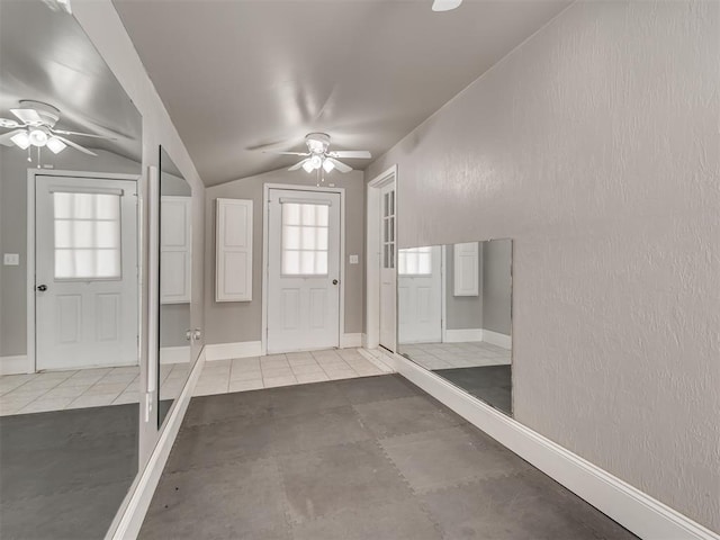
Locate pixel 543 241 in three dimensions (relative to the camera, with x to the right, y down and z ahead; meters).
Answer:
(1.03, -0.16, 1.99)

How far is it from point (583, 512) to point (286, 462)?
151 cm

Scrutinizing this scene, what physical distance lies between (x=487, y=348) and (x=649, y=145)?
1.55m

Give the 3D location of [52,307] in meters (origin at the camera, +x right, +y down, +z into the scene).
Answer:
(-0.80, 0.10, 0.92)

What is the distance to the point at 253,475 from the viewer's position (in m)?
1.94

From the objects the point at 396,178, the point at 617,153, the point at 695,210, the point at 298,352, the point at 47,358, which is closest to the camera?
the point at 47,358

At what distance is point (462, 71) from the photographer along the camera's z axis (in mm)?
2365

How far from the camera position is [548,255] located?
1968 millimetres

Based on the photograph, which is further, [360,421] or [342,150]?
[342,150]

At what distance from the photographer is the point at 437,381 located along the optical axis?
2988 mm

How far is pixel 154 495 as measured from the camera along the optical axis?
176 cm

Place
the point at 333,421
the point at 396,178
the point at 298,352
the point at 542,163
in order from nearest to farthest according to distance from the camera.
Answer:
1. the point at 542,163
2. the point at 333,421
3. the point at 396,178
4. the point at 298,352

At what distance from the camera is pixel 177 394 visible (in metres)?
2.46

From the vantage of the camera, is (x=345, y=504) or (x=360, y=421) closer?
(x=345, y=504)

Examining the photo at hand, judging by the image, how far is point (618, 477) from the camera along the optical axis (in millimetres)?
1601

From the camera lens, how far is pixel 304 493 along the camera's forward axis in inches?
70.3

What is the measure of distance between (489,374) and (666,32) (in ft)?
6.66

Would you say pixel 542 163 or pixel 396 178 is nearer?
pixel 542 163

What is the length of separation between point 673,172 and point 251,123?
2510 millimetres

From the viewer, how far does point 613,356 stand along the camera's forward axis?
1626 millimetres

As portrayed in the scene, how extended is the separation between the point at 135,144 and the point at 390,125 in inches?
89.9

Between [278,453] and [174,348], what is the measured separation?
37.7 inches

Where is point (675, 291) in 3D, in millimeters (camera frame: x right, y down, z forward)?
(1247, 87, 1401)
